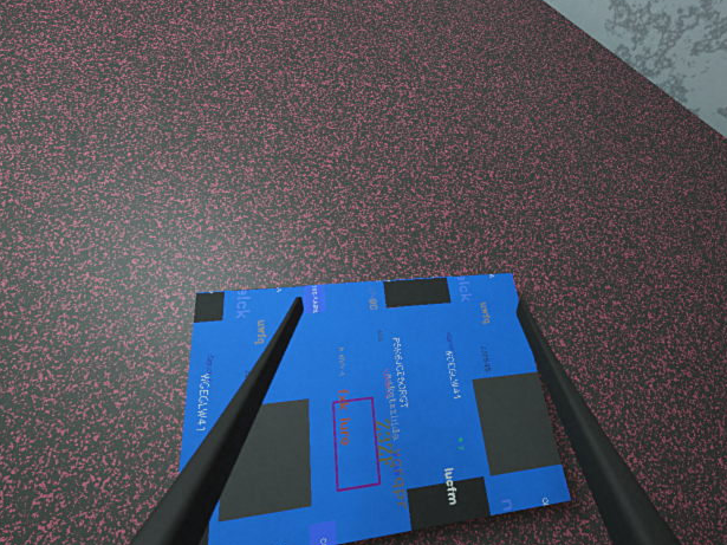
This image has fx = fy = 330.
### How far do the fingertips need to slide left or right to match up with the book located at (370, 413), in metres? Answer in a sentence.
The left/right displacement of the book located at (370, 413) relative to the tool tip is 0.023 metres left.

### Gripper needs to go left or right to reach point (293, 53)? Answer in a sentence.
With respect to the fingers, point (293, 53) is located on the left.

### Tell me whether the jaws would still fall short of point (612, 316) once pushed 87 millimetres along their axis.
Yes.

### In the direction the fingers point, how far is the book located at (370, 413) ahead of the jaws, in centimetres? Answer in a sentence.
The fingertips would come level with the book located at (370, 413) after a forward move of 1.0 centimetres.

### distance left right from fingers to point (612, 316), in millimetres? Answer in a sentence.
Laterally, point (612, 316) lies away from the gripper tips by 175 millimetres right.

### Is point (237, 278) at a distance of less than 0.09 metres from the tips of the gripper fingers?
No.

